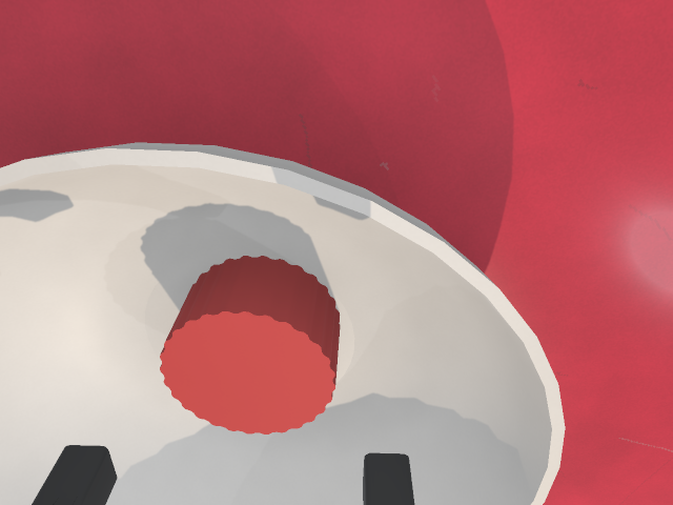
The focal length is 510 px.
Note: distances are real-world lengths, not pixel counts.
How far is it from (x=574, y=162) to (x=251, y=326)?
0.099 metres

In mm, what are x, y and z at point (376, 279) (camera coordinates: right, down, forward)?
(12, 8, 155)

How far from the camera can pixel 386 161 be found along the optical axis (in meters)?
0.142

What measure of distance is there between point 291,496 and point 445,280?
123 mm

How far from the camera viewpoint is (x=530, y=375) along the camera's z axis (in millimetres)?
120

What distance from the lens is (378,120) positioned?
0.135 meters

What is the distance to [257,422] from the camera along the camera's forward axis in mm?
160

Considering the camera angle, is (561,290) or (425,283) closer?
(425,283)

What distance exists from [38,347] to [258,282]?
8.1 centimetres

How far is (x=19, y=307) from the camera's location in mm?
153

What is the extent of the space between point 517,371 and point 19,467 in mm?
165

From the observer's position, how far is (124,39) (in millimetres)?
127

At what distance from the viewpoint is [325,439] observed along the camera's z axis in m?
0.198

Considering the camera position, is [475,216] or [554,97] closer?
[554,97]

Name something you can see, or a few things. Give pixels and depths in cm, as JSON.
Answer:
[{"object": "cap", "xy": [253, 346], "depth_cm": 14.2}, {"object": "bowl", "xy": [134, 276], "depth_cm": 16.3}]

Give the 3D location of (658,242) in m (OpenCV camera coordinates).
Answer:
(0.096, -0.003, 0.151)

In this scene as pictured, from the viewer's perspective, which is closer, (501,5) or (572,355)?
(501,5)

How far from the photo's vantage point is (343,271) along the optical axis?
15.7cm
